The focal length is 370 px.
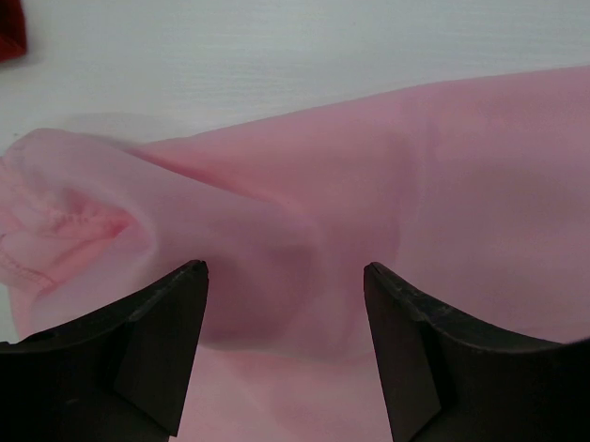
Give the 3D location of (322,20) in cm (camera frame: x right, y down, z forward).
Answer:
(1.4, -10.3, 18.8)

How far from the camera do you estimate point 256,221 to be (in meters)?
0.174

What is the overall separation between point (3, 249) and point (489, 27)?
26.6 cm

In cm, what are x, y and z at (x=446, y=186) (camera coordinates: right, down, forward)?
(7.9, -1.8, 19.1)

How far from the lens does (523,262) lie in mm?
193

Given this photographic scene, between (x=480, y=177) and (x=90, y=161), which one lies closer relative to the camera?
(x=90, y=161)

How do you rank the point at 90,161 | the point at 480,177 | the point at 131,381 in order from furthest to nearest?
1. the point at 480,177
2. the point at 90,161
3. the point at 131,381

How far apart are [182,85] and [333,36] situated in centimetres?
8.3

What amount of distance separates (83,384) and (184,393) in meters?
0.063

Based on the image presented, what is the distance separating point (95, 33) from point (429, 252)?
21.4 cm

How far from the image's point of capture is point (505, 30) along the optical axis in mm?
182

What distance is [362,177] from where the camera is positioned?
0.189 metres

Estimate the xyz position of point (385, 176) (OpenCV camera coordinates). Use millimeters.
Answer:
(47, -23, 189)

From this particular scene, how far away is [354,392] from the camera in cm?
20.4

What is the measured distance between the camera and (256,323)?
182 mm

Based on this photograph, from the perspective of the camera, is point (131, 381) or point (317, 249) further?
point (317, 249)

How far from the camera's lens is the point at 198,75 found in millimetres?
196

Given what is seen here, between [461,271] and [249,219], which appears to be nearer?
[249,219]

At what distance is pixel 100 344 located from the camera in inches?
2.77

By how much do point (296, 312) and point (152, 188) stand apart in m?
0.093

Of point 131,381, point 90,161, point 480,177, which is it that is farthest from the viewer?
point 480,177

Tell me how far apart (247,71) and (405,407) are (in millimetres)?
171

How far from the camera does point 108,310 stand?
9.3 cm
